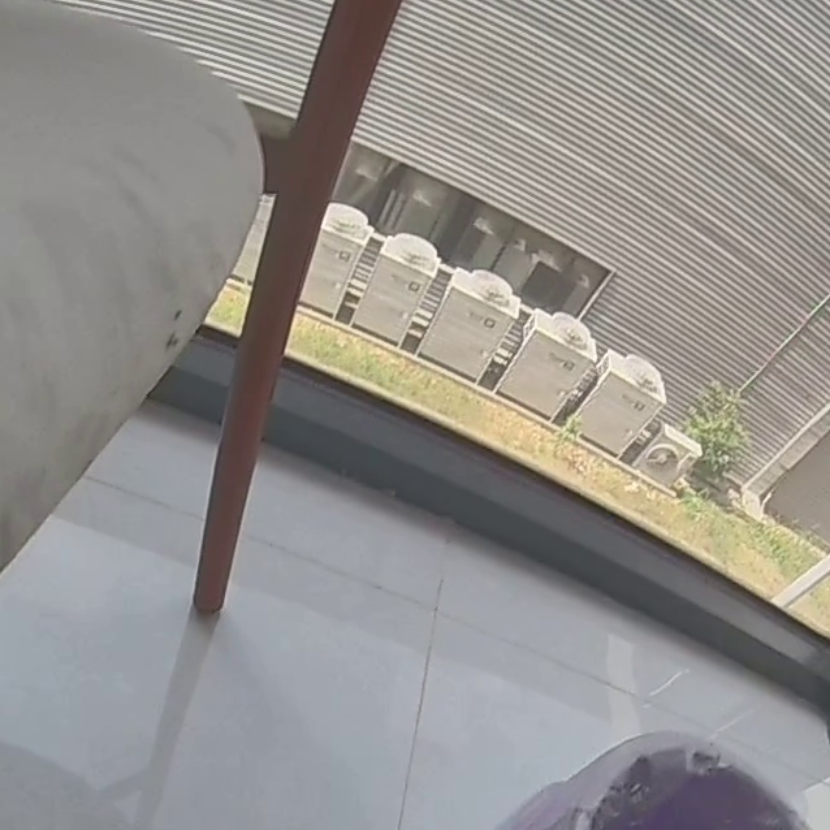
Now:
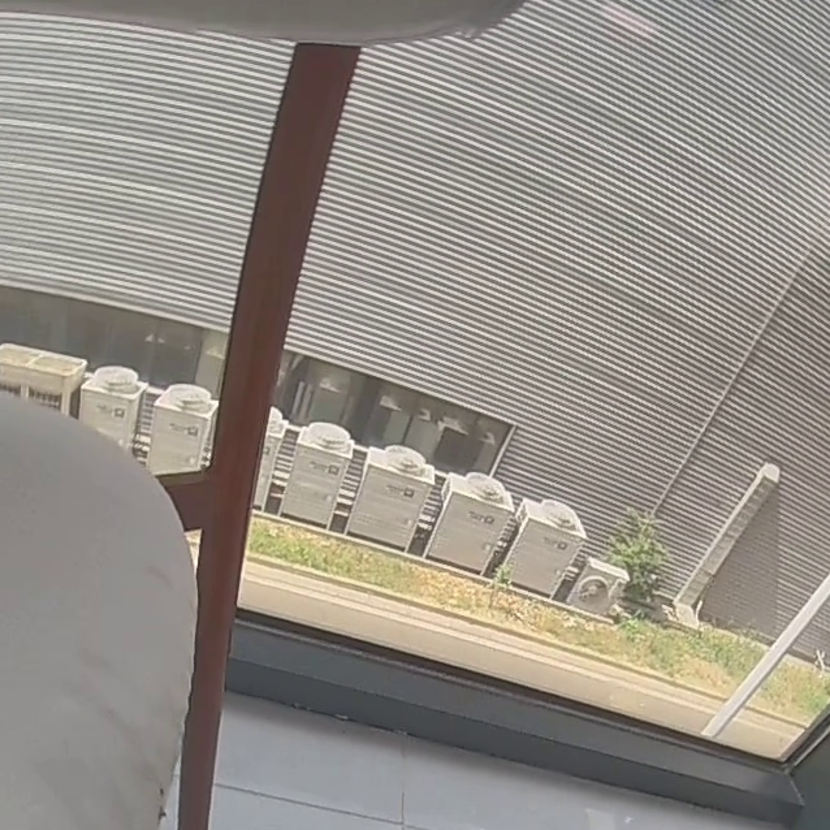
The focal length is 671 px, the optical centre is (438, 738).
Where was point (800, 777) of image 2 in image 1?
out of view
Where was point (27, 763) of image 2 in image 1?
[17, 207]
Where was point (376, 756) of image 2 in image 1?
[420, 537]
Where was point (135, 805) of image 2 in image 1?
[140, 305]
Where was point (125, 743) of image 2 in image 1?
[145, 235]
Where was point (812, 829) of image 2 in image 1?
out of view
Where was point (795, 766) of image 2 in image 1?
out of view
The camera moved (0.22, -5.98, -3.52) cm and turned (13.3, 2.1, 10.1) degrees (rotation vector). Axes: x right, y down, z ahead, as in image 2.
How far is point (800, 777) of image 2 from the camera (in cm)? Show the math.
Match in image 1: out of view, so can't triangulate
Estimated depth ≈ 92.2 cm
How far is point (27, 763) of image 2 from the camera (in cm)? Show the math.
Match in image 1: (17, 207)
Lens distortion: too large to triangulate
Estimated depth ≈ 13.2 cm
